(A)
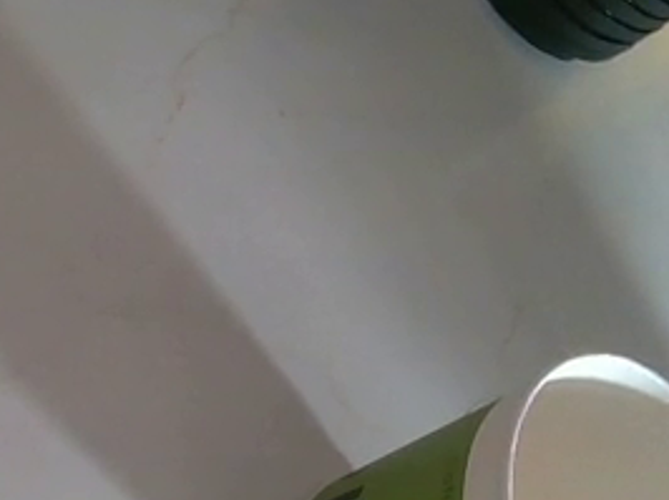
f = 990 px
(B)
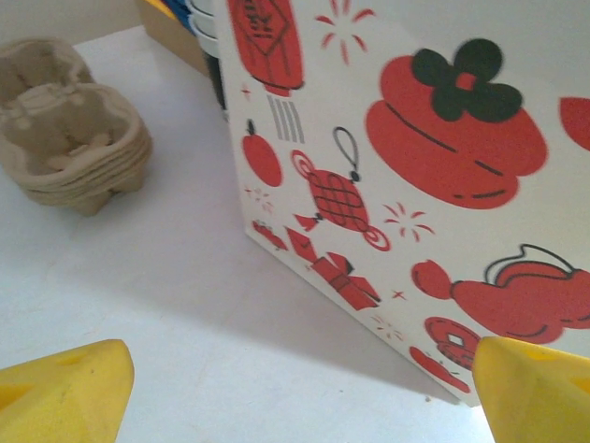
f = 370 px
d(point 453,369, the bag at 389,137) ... 15.6 centimeters
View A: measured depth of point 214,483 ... 29.9 centimeters
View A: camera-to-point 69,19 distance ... 33.5 centimeters
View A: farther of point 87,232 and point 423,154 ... point 423,154
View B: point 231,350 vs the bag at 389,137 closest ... the bag at 389,137
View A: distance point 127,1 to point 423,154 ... 13.5 centimeters
